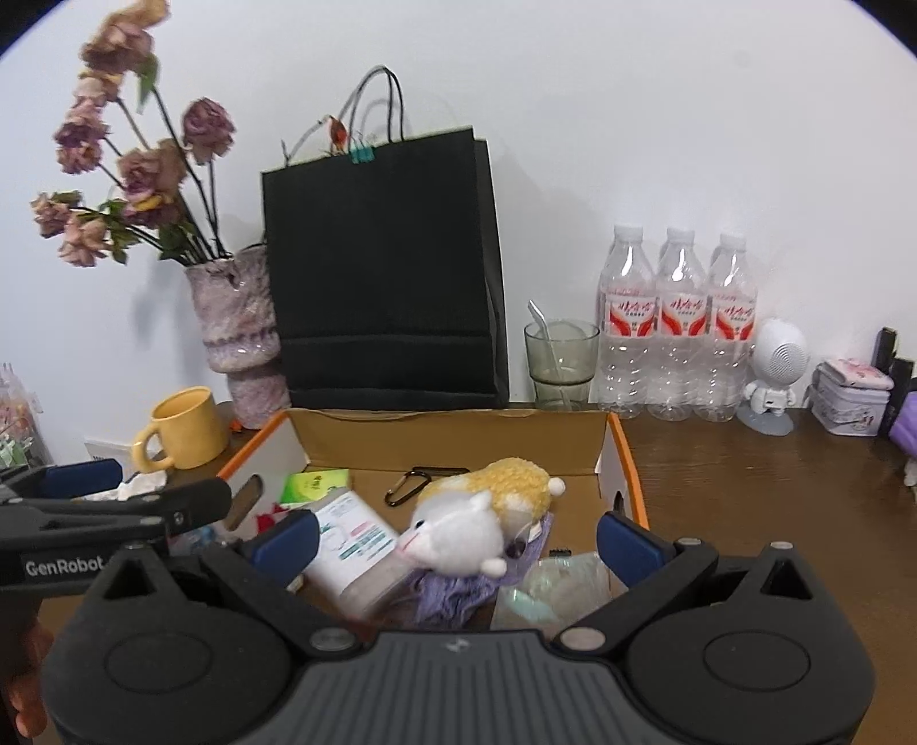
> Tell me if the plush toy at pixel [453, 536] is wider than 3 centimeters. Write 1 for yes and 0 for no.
1
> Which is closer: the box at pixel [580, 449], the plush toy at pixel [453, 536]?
the plush toy
